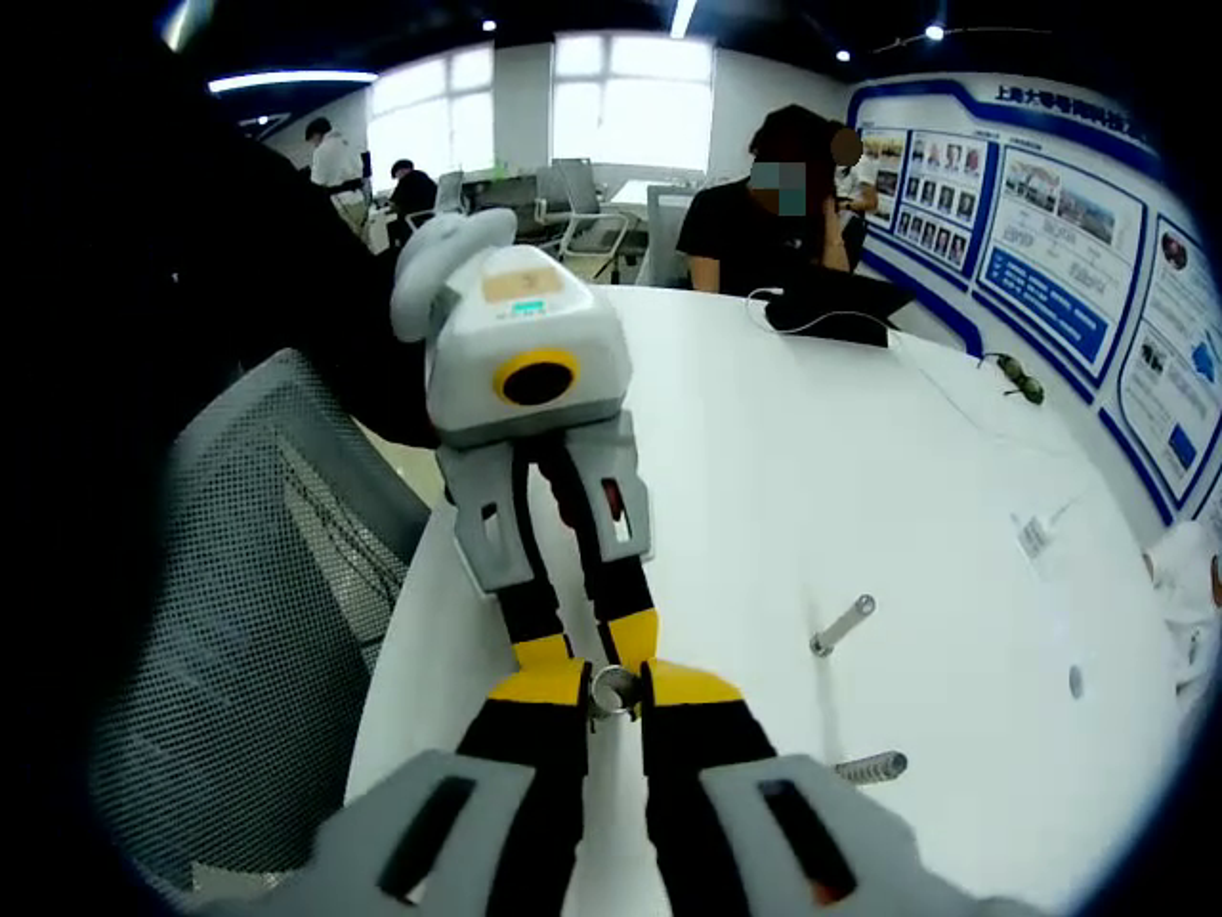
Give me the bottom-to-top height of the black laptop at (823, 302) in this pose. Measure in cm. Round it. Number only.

9

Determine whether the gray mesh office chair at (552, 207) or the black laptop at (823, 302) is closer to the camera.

black laptop

